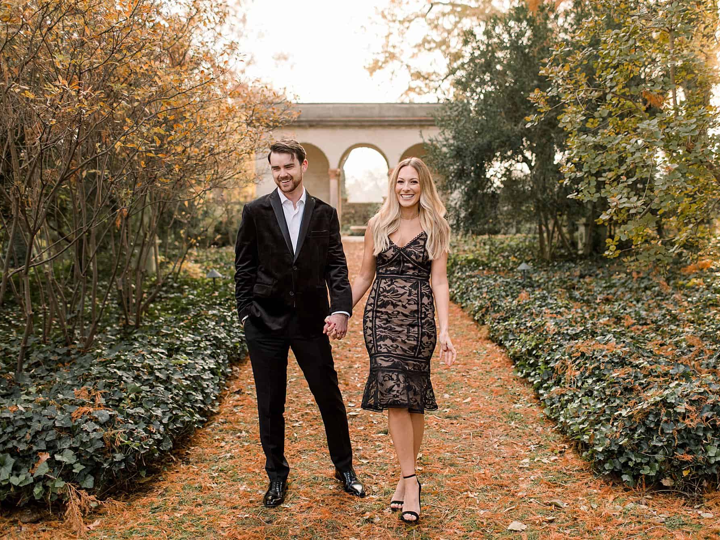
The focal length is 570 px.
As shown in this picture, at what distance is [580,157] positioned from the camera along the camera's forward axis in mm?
4771

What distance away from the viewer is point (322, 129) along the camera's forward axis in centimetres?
1980

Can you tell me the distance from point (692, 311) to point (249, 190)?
1039cm

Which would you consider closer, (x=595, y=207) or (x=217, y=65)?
(x=217, y=65)

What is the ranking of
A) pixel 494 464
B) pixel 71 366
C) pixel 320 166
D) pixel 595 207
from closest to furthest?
pixel 494 464
pixel 71 366
pixel 595 207
pixel 320 166

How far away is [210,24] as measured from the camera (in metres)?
5.46

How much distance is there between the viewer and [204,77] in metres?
4.85

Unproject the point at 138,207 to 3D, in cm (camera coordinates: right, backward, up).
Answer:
(-270, -698, 77)

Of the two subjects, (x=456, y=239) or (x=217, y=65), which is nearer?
(x=217, y=65)

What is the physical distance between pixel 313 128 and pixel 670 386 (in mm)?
17526

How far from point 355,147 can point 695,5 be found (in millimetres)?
16202

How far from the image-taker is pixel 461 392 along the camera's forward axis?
17.5 ft

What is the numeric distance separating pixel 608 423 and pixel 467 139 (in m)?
8.00

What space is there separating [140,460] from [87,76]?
280 cm

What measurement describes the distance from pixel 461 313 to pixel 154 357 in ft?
17.6

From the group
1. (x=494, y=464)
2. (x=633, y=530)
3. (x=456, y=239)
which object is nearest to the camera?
(x=633, y=530)

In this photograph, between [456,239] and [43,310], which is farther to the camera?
[456,239]

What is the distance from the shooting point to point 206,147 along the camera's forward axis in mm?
5347

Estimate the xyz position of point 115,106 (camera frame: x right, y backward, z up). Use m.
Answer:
(-1.79, -4.18, 1.20)

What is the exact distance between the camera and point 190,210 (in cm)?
1007

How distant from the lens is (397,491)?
3.14 meters

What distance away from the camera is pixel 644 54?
171 inches

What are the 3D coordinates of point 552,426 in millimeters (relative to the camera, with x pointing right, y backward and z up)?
(1481, -4318, -1205)
